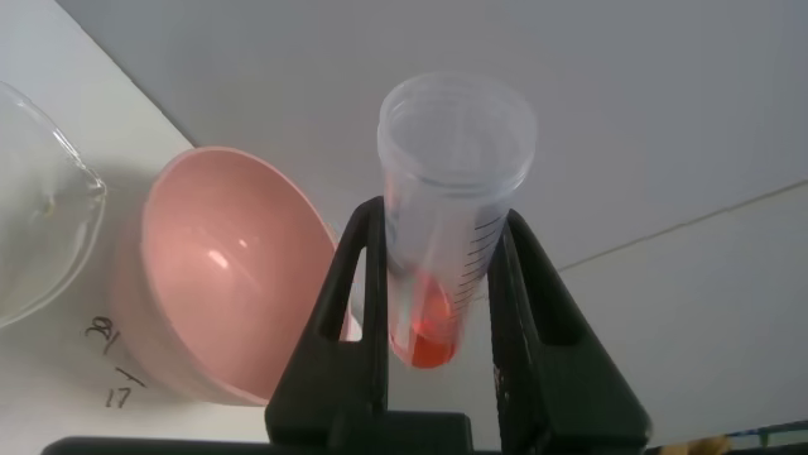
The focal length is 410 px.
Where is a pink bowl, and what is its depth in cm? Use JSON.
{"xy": [217, 283], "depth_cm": 26.2}
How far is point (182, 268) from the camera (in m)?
0.25
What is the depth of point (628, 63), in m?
0.27
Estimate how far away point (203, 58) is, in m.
0.28
